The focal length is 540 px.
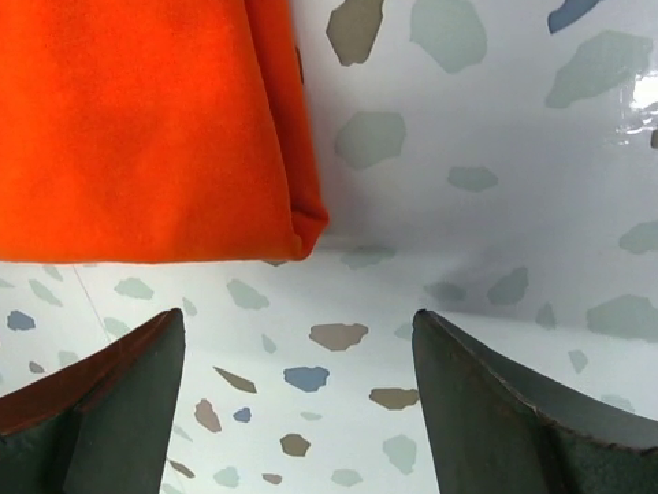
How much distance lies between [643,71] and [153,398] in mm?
123

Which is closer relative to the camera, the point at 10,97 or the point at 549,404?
the point at 549,404

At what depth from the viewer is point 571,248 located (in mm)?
136

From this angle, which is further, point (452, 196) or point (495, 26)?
point (452, 196)

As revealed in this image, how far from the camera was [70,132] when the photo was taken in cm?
12.8

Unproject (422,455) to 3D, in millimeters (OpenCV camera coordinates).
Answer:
(34, 76, 196)

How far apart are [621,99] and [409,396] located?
0.360ft

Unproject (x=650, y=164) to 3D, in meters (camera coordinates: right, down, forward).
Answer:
(0.070, -0.018, 0.120)

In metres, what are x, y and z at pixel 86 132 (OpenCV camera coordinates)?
(-0.058, -0.028, 0.127)

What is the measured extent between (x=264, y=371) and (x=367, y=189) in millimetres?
88

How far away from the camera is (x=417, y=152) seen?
13.4cm

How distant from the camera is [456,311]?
157mm

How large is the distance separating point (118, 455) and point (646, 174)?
0.404 ft

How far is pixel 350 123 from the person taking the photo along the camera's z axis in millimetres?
135

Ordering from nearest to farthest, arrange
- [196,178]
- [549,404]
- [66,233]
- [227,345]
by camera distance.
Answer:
1. [549,404]
2. [196,178]
3. [66,233]
4. [227,345]

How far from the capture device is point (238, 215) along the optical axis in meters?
0.132

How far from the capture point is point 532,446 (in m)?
0.073

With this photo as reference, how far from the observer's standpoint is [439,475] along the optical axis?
0.121m

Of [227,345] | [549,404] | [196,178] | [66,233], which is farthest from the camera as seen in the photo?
[227,345]

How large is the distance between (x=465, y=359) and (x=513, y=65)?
6.3cm

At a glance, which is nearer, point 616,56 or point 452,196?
point 616,56

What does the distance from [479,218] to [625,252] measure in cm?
3.5

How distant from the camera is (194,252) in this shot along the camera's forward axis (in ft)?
0.477
